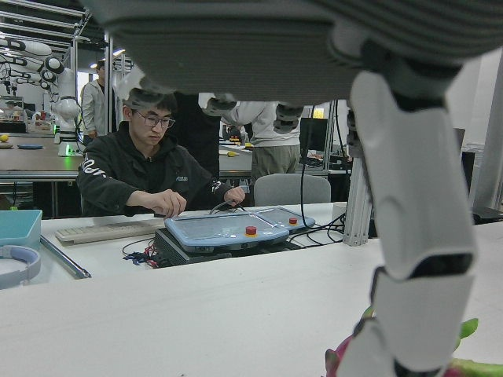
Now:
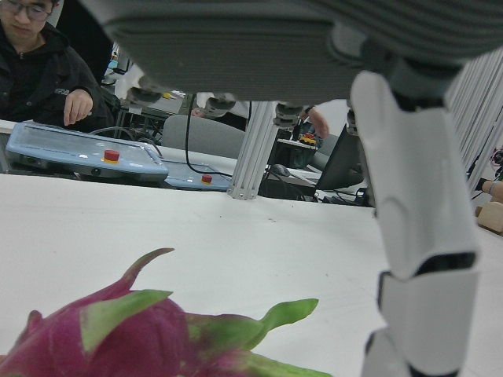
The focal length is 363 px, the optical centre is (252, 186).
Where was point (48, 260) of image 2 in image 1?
[269, 320]
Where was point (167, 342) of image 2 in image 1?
hidden
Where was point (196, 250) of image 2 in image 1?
[351, 296]
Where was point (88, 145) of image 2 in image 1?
[227, 226]
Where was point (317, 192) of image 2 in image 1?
hidden
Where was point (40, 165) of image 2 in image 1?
[208, 251]
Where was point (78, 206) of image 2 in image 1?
[256, 277]
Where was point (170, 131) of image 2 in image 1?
[260, 191]
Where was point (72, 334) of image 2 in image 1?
hidden
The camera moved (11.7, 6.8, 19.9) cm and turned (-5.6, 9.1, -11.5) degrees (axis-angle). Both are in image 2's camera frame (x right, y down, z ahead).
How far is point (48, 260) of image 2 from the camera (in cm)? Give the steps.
Same point in image 1: (269, 320)
Lens distortion: small
Without the rotation = (269, 320) rotated by (5.6, -9.1, 11.5) degrees = (189, 277)
Disparity in x = 189 - 48 = 141 px
Pixels from centre = 189 - 252 = -63 px
Depth = (focal length * move right - pixels from centre * move ahead) / disparity = (363 * 11.7 - (-63) * 19.9) / 141 = (4247.1 - (-1253.7)) / 141 = 5500.8 / 141 = 39.0 cm
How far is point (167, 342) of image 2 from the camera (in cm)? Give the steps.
Same point in image 1: hidden, so can't triangulate
Estimated depth: about 20.0 cm
